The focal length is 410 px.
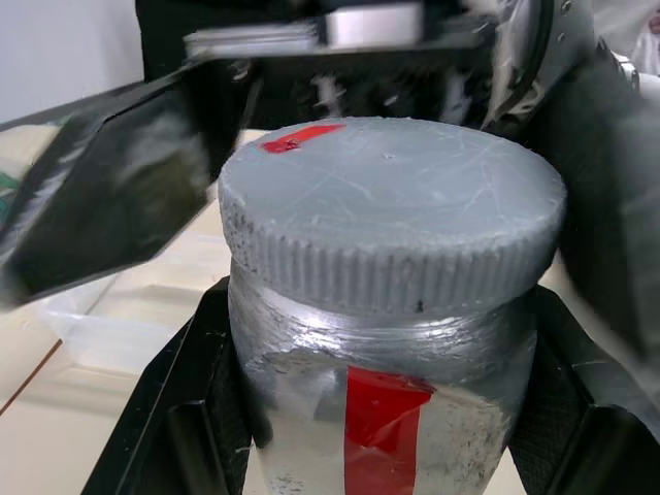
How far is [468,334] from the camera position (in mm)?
56

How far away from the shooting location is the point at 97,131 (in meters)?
0.060

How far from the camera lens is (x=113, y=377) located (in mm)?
241

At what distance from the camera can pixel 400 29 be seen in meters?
0.074

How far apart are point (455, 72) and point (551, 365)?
58 mm

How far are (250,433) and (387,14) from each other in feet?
0.260

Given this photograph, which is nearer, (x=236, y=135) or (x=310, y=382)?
(x=310, y=382)

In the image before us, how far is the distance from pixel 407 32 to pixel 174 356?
0.228 ft

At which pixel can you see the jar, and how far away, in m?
[385, 414], 0.058 m

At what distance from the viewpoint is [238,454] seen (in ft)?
0.230

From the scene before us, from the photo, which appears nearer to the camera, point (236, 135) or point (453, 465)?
point (453, 465)

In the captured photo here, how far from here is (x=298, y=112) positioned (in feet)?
0.306

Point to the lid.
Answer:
(393,205)

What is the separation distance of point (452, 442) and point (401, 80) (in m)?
0.068

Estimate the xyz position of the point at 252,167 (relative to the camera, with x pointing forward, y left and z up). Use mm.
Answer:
(60, 11, 12)

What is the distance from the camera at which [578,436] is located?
2.29 inches

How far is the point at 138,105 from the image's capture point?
0.067 metres

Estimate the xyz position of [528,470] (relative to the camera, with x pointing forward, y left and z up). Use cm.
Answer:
(6.9, -3.4, -3.8)
